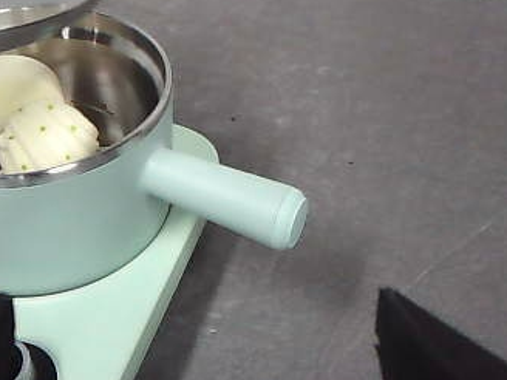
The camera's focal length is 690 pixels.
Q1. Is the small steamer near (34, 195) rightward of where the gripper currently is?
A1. No.

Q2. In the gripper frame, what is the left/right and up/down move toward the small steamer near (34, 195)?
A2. Shift 2.9 in left and 2.6 in down.

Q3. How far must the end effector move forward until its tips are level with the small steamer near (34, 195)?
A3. About 7.5 in, forward only.

